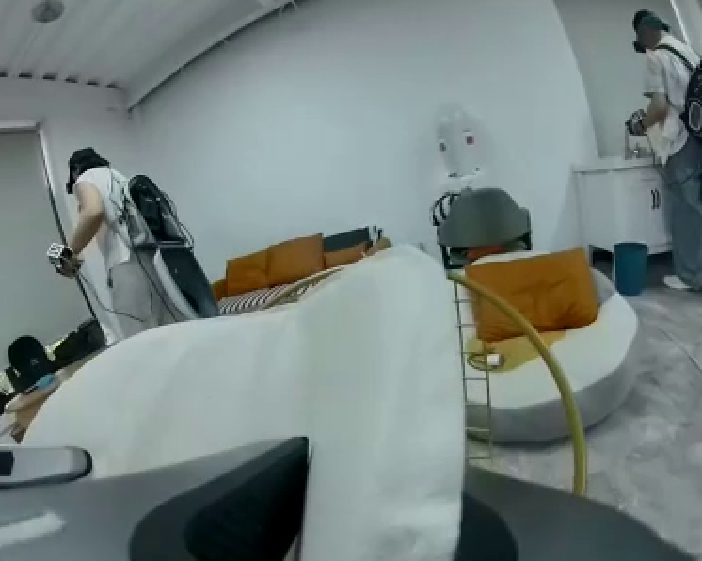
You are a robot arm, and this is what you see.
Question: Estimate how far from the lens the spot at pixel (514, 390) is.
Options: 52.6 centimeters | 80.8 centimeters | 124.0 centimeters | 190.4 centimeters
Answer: 80.8 centimeters

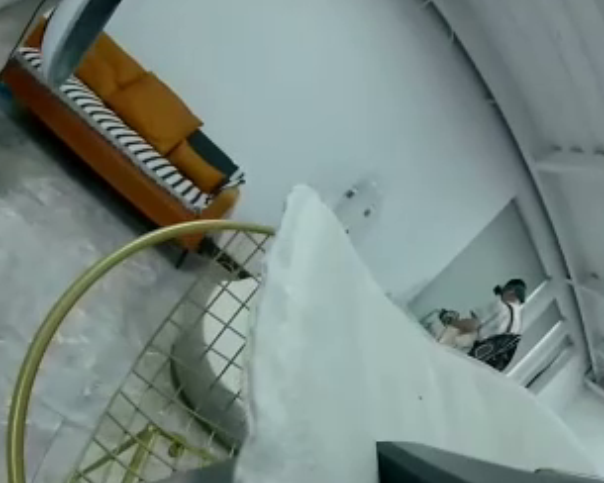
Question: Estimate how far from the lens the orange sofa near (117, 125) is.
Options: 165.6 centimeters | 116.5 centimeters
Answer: 165.6 centimeters

